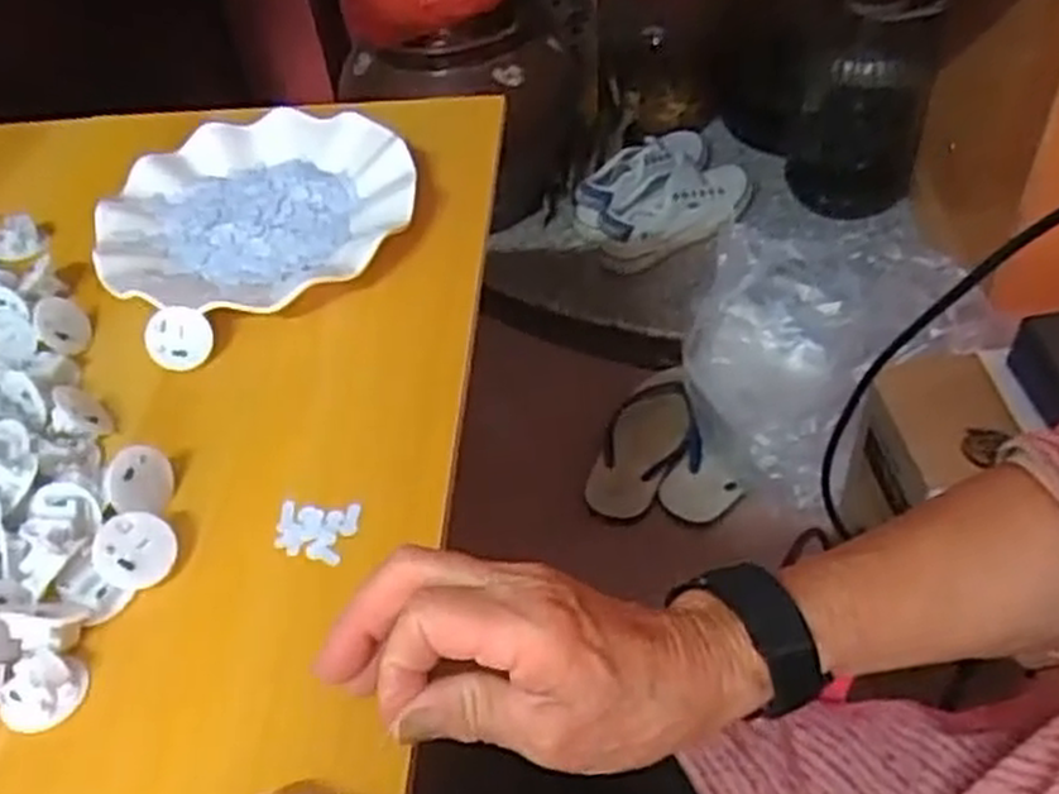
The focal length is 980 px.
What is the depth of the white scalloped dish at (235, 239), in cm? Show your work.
Edges: (96, 205), (413, 215)
True size ≈ 18.9 cm
Size in pixels = √((413 − 96)² + (215 − 205)²) = 317 px
Distance from the camera = focal length × true size / size in pixels = 980 × 18.9 / 317 = 58.4 cm
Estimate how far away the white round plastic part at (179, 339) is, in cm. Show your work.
Edges: (144, 339), (214, 339)
True size ≈ 3.7 cm
Size in pixels = 214 − 144 = 70 px
Distance from the camera = focal length × true size / size in pixels = 980 × 3.7 / 70 = 51.8 cm
